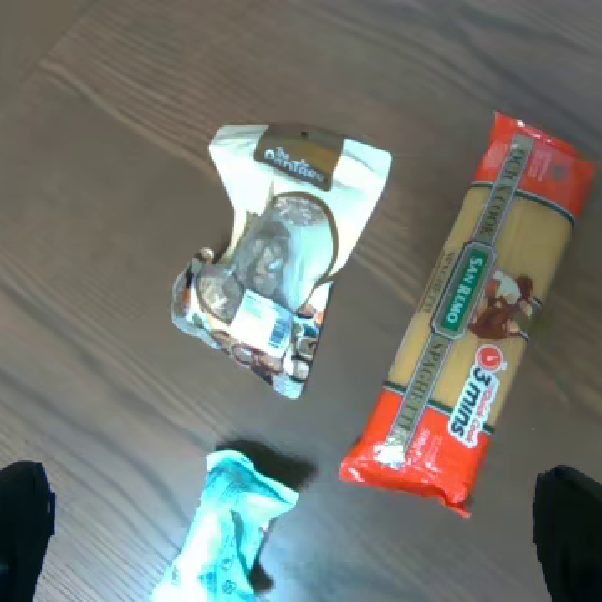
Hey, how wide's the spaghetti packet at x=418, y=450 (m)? 0.084 meters.
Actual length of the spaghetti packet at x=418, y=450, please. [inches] 12.0 inches.
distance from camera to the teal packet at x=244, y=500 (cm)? 37.8 centimeters.
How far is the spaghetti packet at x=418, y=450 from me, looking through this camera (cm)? 39.0 centimeters.
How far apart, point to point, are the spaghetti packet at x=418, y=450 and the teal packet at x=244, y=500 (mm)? 129 millimeters.
